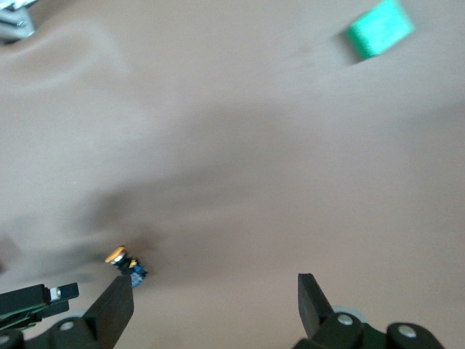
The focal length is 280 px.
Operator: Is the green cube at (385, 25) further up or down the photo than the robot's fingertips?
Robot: The green cube at (385, 25) is further up in the photo.
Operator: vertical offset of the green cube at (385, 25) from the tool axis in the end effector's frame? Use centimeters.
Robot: Shift 22.0 cm up.
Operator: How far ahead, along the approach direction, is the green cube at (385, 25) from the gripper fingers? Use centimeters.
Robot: That'd be 19.7 cm.
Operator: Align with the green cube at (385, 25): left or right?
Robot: right
